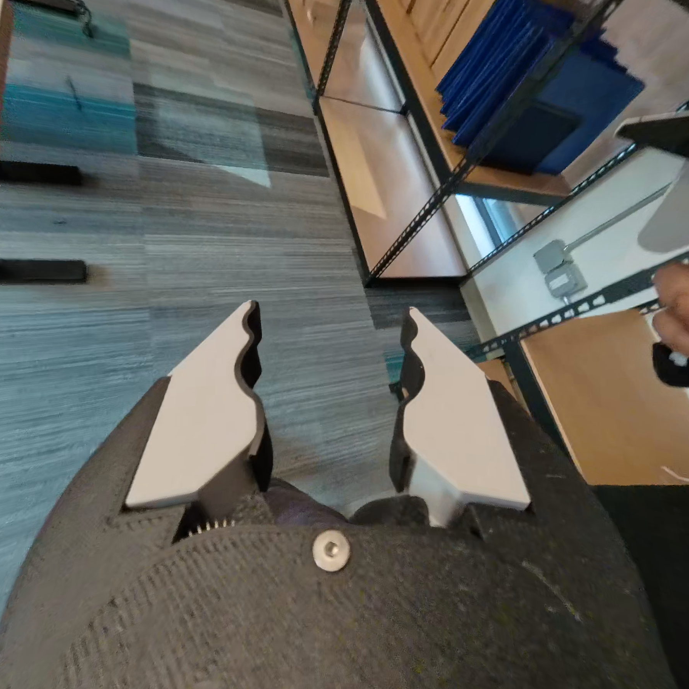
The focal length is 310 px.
### Ranking the point at x=238, y=292 and the point at x=476, y=322 by distance from the camera, which comes out farther? Use a full sentence.
In terms of distance to the camera, between the point at x=238, y=292 and the point at x=476, y=322 the larger belongs to the point at x=476, y=322.

### Ranking the point at x=179, y=296 and the point at x=163, y=481 by distance from the camera, which comes out farther? Use a full sentence.
In terms of distance to the camera, between the point at x=179, y=296 and the point at x=163, y=481 the larger belongs to the point at x=179, y=296.

### Ranking the point at x=78, y=617 and the point at x=148, y=31 by distance from the camera, which comes out farther? Use a full sentence.
In terms of distance to the camera, between the point at x=78, y=617 and the point at x=148, y=31 the larger belongs to the point at x=148, y=31.

### distance from the point at x=148, y=31 to the point at x=78, y=617, in metres? Use a full sentence.
The Euclidean distance from the point at x=148, y=31 to the point at x=78, y=617 measures 2.52 meters.

### Find the depth of the point at x=368, y=128. Answer in metres. Use a full sentence.
The camera's distance to the point at x=368, y=128 comes out to 1.86 meters.

